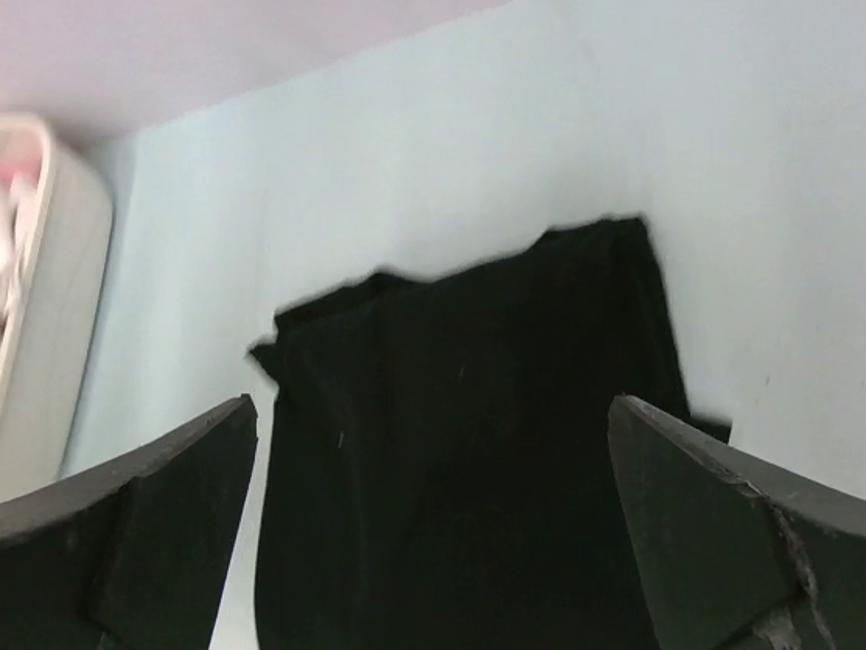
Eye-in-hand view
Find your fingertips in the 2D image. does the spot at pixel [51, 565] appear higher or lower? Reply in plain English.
In the 2D image, the spot at pixel [51, 565] appears lower than the fingertips.
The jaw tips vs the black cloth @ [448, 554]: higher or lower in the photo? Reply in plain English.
In the photo, the jaw tips appear higher than the black cloth @ [448, 554].
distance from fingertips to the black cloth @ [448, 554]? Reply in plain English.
Roughly 9.0in.
